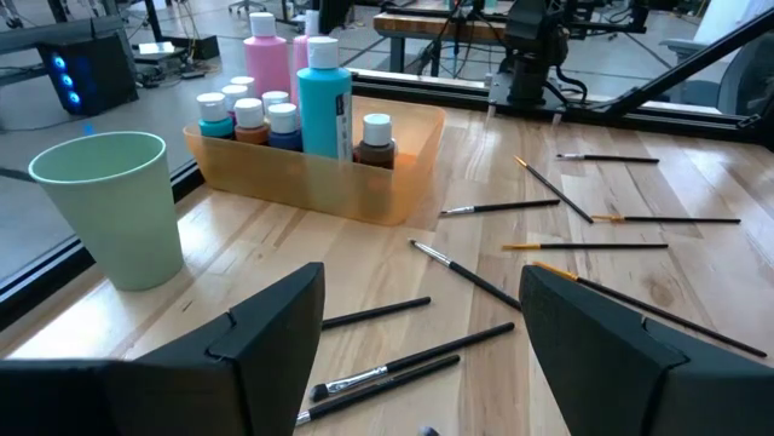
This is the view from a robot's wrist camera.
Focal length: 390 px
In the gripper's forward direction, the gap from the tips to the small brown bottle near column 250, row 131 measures 297 mm.
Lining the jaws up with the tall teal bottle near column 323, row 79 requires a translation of 68 mm left and 55 mm up.
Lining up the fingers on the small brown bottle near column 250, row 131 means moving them 148 mm left and 7 mm up.
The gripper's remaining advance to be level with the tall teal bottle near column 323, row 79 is 260 mm.
